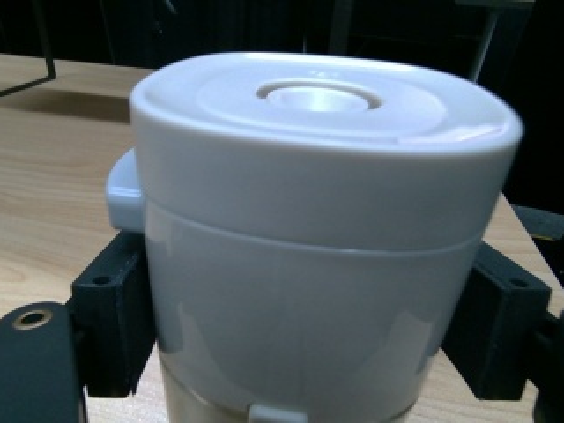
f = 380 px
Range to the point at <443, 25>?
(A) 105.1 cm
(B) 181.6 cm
A
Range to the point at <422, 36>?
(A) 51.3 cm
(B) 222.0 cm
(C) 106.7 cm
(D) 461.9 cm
C
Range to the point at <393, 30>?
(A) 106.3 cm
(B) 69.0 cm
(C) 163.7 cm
A
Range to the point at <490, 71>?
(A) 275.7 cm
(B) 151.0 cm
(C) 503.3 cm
B
